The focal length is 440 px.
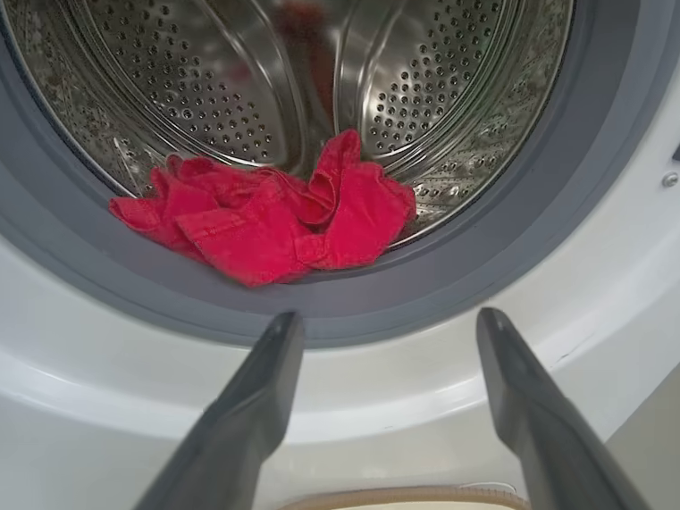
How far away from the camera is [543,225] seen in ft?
0.80

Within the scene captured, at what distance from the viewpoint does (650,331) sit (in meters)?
0.28

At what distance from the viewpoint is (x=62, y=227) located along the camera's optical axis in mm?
225

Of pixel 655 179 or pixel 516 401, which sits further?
pixel 655 179

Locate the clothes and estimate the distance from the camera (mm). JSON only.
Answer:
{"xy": [268, 217], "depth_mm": 306}

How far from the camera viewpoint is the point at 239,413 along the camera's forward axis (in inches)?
3.10

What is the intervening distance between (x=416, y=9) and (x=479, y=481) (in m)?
0.49

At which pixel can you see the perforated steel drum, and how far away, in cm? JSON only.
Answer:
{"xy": [219, 57], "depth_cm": 52.4}

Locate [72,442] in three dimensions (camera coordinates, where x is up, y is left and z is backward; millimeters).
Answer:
(-122, 173, -290)

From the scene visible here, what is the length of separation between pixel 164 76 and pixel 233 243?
344mm

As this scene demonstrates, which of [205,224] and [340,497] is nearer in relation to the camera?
[205,224]

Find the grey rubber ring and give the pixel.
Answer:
(389, 292)

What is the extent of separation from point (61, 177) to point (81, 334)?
8.8cm

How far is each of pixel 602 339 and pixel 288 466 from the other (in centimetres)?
25.3

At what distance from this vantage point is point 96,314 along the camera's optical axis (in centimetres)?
25.4

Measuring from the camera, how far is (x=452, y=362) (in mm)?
307

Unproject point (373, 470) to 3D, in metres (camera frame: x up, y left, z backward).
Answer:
(-0.183, -0.028, -0.355)

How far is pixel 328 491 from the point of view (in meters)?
0.37

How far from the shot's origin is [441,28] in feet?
1.58

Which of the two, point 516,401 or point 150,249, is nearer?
point 516,401
